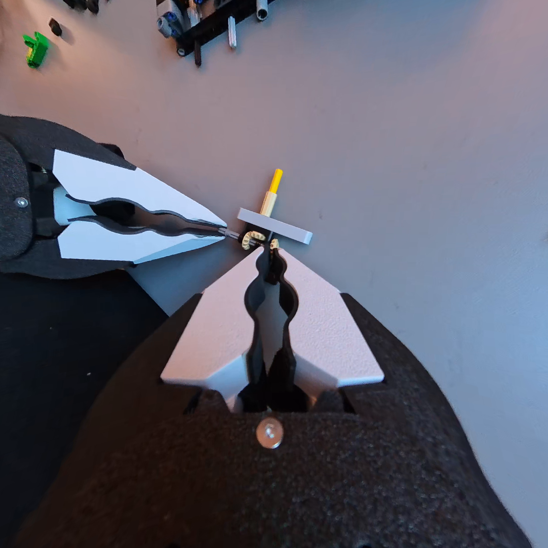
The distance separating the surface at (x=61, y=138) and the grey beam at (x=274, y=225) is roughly 5.1 in.
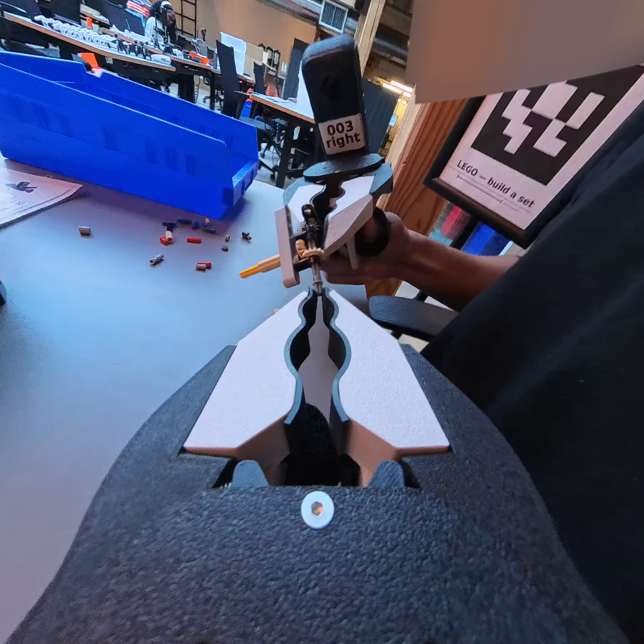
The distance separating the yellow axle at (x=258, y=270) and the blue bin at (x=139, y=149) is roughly 11.9 in.
